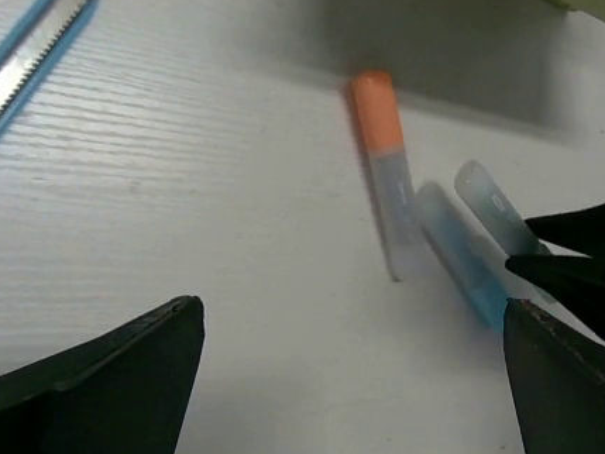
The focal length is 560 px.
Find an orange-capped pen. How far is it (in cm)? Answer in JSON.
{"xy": [373, 86], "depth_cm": 29.8}
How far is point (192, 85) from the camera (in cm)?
25.4
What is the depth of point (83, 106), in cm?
22.6
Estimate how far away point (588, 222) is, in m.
0.311
